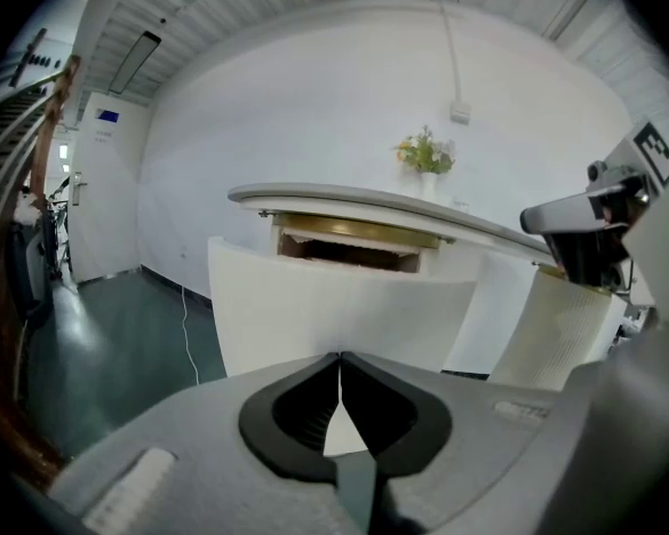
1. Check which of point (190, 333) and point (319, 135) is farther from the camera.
The farther one is point (190, 333).
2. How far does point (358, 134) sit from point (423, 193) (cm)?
Approximately 42.7 cm.
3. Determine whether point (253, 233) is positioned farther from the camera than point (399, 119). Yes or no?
yes
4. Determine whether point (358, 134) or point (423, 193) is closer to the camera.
Point (423, 193) is the nearer one.
